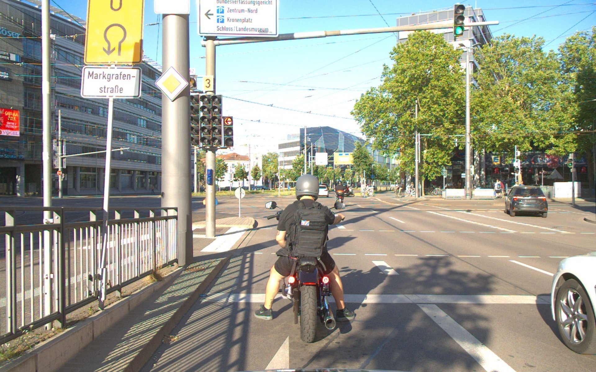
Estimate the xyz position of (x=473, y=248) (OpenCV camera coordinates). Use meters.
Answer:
(4.21, 1.54, 12.38)

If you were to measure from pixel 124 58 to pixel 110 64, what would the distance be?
13.5 inches

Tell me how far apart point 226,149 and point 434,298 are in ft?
27.9

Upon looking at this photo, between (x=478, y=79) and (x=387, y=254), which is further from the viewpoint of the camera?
(x=478, y=79)

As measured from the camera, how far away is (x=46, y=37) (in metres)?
4.02

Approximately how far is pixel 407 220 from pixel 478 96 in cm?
4802

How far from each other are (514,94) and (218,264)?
6134cm

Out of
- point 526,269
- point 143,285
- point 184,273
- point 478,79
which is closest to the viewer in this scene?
point 143,285

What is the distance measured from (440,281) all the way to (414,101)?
57.1m

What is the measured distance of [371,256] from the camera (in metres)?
10.8

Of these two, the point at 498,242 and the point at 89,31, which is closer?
the point at 89,31

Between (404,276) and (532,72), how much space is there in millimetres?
59069

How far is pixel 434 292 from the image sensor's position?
718 cm

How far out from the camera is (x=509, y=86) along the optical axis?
63.9 metres

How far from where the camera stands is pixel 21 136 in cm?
6605

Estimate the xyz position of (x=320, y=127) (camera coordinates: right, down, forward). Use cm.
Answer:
(125, -383, 3655)

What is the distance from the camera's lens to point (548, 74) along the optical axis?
198 feet

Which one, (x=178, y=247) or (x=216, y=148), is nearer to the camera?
(x=178, y=247)

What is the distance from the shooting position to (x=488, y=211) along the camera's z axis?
27754 millimetres

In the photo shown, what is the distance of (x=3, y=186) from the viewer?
7139 cm

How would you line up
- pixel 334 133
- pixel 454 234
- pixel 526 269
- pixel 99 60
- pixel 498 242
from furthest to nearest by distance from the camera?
pixel 334 133, pixel 454 234, pixel 498 242, pixel 526 269, pixel 99 60

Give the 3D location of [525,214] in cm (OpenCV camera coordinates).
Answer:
(1160, 155, 2610)

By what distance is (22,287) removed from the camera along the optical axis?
3502 mm
